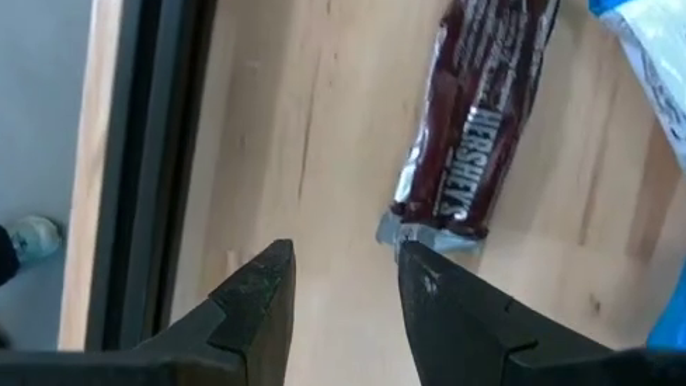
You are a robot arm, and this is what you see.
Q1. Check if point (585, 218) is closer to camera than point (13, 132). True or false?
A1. True

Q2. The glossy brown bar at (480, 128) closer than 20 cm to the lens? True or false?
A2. True

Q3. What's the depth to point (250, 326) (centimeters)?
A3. 6.5 cm or so.

